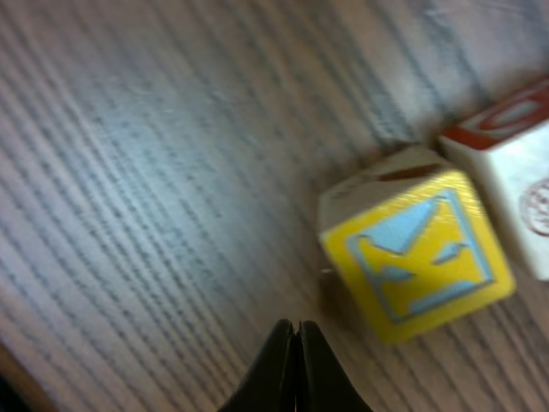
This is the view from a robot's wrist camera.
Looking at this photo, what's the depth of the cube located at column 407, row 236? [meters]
0.073
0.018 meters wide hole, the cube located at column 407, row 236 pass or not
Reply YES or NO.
NO.
